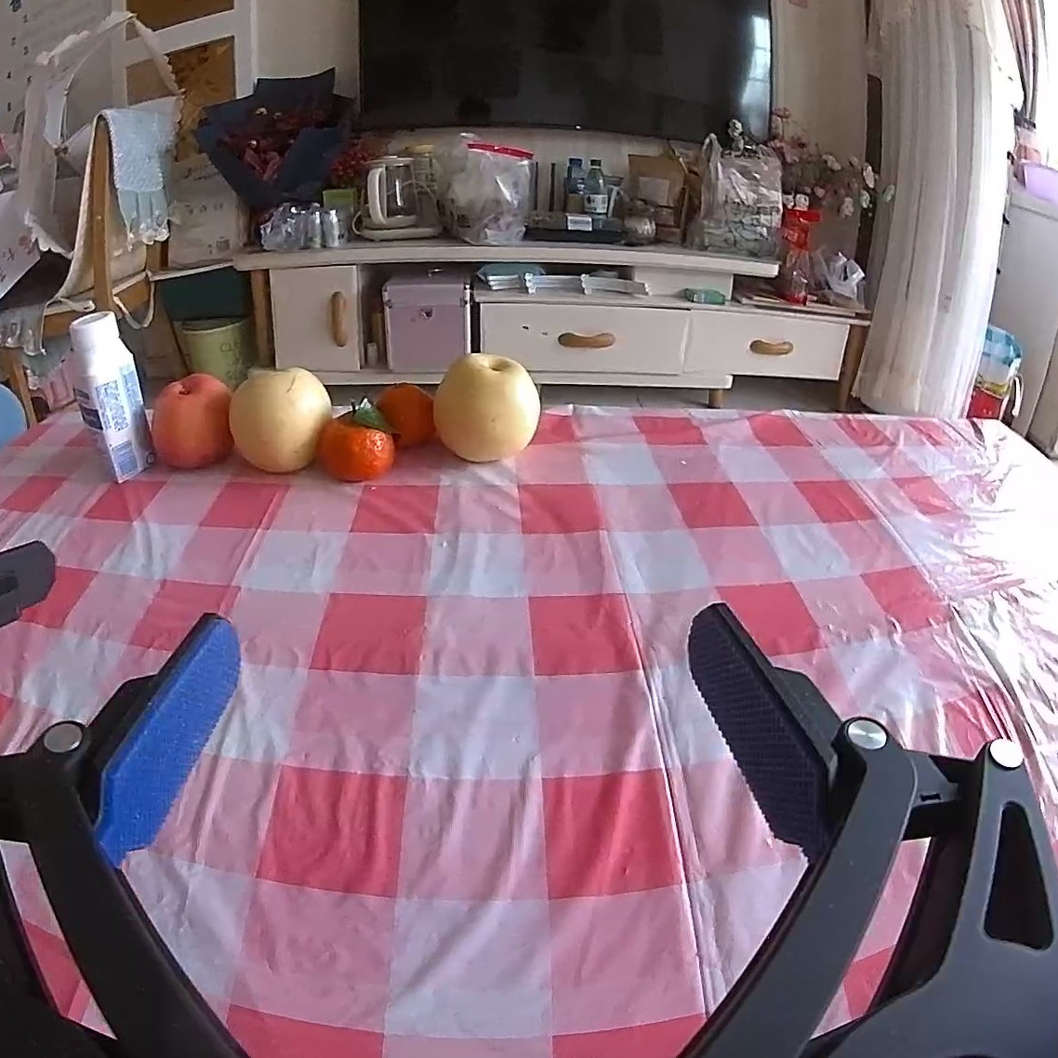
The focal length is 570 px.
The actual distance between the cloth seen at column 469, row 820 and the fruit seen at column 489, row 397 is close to 28 centimetres.
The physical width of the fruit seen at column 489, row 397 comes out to 8 centimetres.
